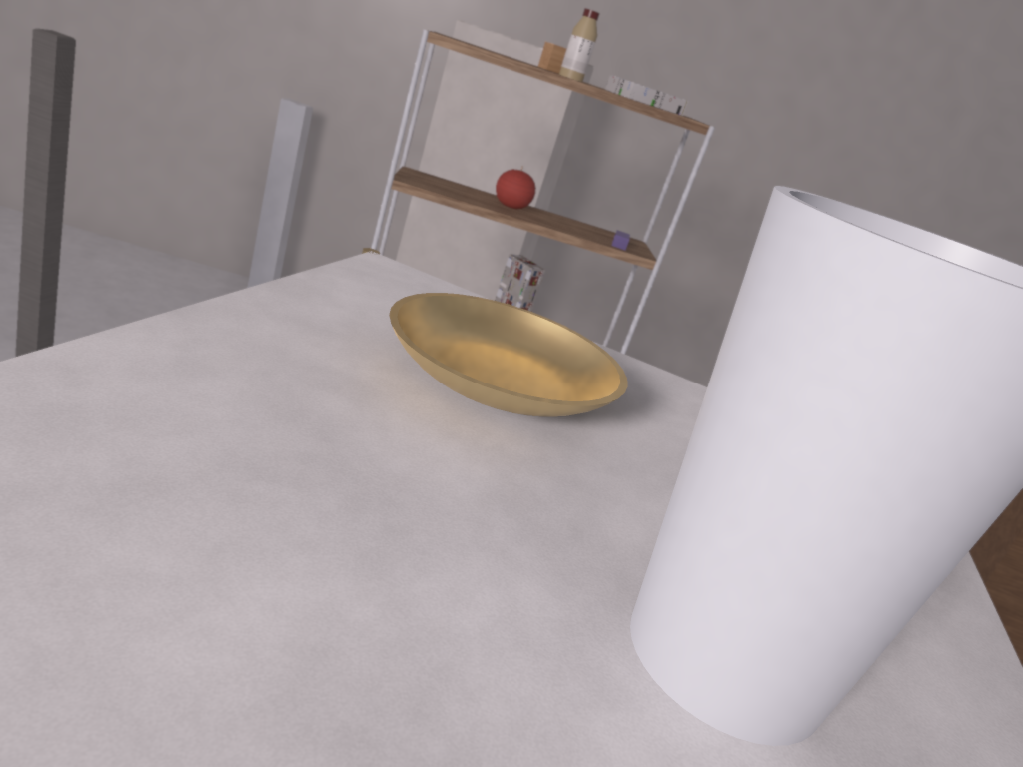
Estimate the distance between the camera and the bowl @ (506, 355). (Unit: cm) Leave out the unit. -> 31.1
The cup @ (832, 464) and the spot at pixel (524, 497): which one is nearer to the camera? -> cup @ (832, 464)
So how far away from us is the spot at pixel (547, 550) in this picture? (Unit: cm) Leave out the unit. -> 20.4
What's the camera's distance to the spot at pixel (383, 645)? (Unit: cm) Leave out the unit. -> 15.7
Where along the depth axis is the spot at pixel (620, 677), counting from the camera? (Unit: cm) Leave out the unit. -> 16.9
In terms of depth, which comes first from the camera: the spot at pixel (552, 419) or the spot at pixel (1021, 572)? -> spot at pixel (552, 419)
